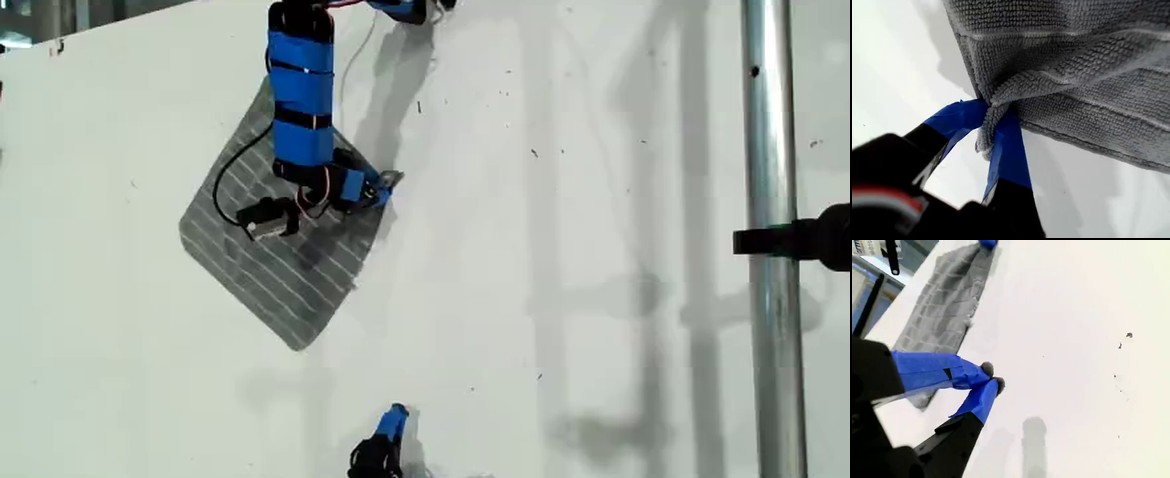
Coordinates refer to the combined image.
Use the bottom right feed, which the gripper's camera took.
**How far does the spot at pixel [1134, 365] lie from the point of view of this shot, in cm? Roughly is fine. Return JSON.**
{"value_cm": 14}

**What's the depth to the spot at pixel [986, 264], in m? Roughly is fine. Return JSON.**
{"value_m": 0.31}

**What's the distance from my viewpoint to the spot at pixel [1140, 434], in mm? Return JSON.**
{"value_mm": 121}

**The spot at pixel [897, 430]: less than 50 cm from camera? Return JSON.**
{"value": true}

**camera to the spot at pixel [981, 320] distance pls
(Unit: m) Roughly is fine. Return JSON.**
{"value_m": 0.26}

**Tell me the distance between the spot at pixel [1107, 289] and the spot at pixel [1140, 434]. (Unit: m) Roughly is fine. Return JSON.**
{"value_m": 0.10}

